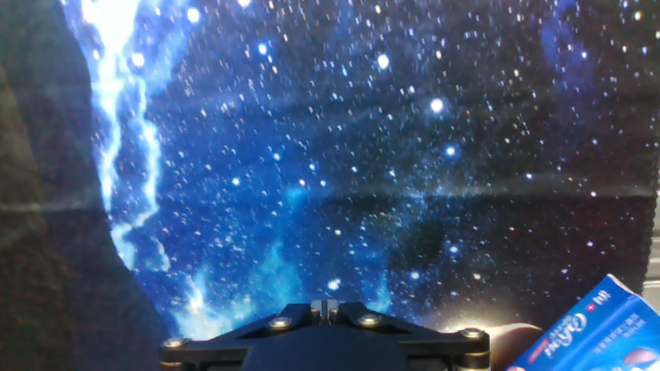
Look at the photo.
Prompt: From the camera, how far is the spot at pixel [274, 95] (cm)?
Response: 36.4cm

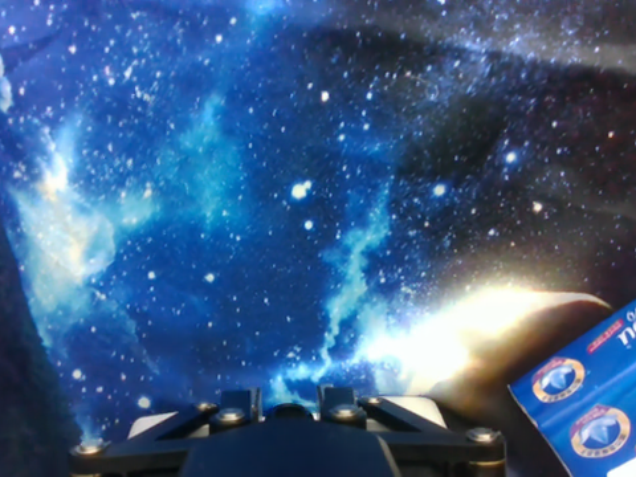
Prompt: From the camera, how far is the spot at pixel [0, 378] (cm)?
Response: 31.8cm

